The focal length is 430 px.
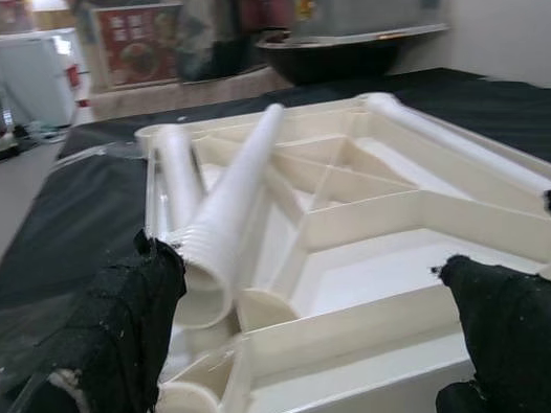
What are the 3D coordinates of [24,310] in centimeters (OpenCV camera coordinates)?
(-17.8, 7.4, 30.5)

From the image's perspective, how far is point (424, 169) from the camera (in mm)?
451

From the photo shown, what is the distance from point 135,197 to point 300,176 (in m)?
0.182

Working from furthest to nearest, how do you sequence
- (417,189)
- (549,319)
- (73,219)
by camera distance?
(73,219)
(417,189)
(549,319)

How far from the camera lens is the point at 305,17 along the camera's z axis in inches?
36.52

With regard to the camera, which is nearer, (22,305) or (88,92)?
(22,305)

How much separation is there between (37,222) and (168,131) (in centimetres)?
17.6

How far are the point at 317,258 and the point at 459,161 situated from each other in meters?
0.195

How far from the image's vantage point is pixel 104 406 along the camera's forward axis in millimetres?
64

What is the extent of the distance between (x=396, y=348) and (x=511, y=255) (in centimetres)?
13.8

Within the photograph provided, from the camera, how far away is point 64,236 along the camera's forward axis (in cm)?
39.9

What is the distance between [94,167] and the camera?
557 mm

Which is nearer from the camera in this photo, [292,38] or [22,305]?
[22,305]

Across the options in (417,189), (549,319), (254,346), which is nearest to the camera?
(549,319)

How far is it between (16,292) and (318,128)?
396 mm

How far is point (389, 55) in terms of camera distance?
2.952ft

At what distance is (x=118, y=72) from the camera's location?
1059mm

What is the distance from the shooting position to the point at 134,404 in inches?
2.82

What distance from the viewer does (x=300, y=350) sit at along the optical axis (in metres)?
0.205

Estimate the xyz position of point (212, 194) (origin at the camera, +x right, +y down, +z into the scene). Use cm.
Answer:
(-4.2, -0.8, 28.4)

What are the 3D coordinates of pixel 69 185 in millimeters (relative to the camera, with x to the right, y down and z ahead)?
(-244, -25, 512)

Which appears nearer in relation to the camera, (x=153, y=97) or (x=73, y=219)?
(x=73, y=219)

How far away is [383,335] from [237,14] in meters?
1.080
